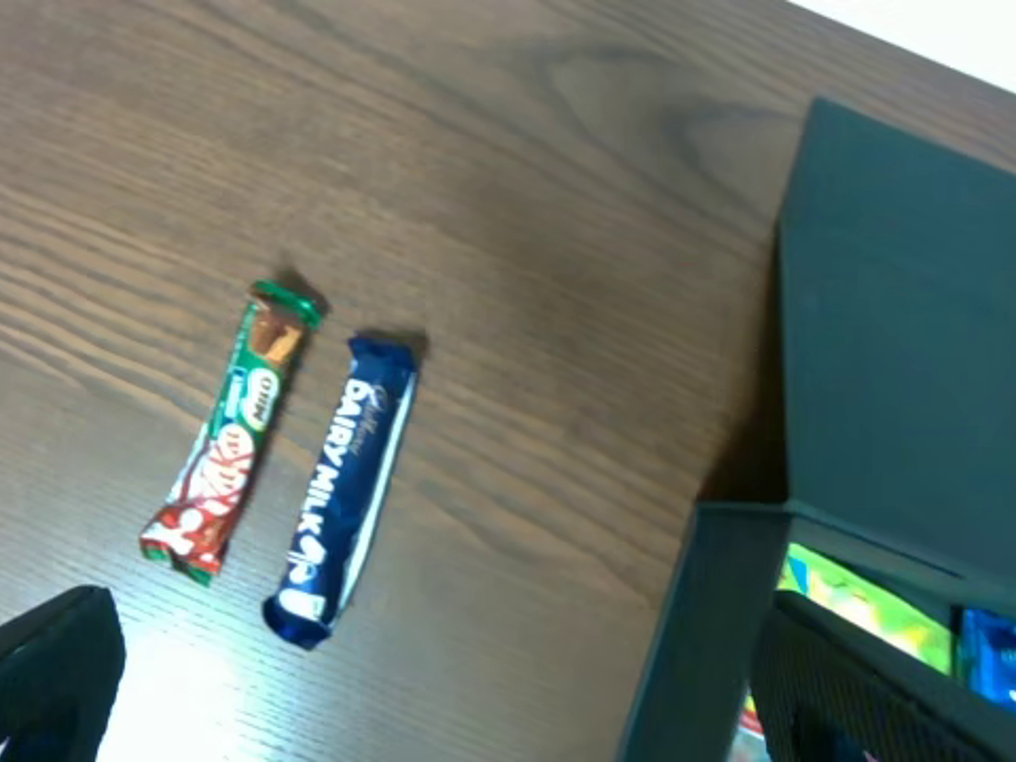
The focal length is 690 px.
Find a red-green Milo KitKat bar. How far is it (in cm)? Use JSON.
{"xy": [187, 532], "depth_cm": 30.6}
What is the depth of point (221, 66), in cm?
36.4
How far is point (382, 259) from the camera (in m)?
0.355
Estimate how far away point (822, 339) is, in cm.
32.5
